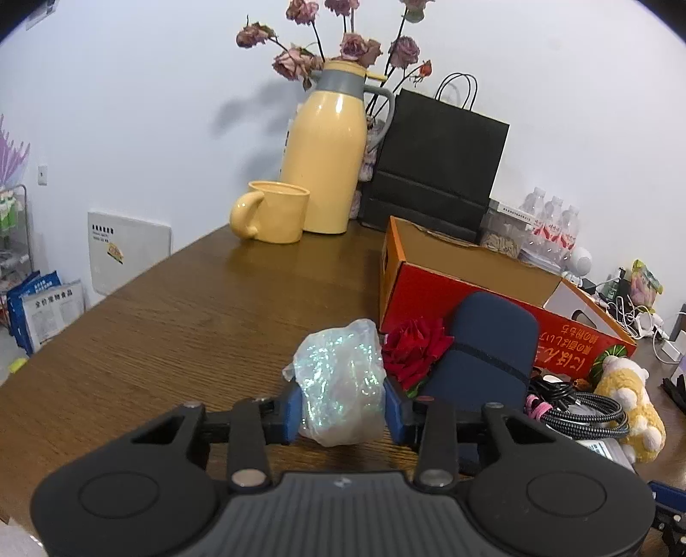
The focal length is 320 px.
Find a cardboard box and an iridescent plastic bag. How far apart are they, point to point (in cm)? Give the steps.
Cardboard box: at (429, 271), depth ≈ 25.5 cm
Iridescent plastic bag: at (337, 366), depth ≈ 14.6 cm
Gap in the image plane ≈ 9.4 cm
Depth gap = 25.5 - 14.6 = 10.9 cm
Distance = sqrt(gap in the image plane^2 + depth gap^2) = sqrt(9.4^2 + 10.9^2) = 14.4 cm
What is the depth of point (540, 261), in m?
0.634
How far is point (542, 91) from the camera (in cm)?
55.5
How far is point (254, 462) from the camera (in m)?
0.067
